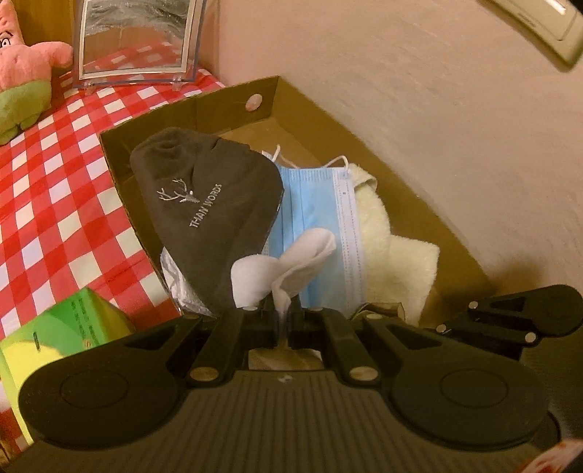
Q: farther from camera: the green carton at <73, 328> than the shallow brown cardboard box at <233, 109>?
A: no
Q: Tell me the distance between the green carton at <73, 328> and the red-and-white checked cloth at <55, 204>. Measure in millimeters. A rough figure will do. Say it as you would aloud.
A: one hundred ninety-four millimetres
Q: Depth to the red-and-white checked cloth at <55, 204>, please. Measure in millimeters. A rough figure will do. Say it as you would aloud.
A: two hundred fourteen millimetres
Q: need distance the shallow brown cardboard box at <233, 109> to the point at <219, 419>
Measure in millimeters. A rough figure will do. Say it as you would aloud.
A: three hundred three millimetres
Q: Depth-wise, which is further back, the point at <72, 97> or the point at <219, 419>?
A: the point at <72, 97>
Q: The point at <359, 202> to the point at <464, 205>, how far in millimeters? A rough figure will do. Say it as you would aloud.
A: ninety-six millimetres
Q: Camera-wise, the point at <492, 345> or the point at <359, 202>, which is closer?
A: the point at <492, 345>
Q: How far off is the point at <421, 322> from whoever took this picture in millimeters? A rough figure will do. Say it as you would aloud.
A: two hundred thirty-three millimetres
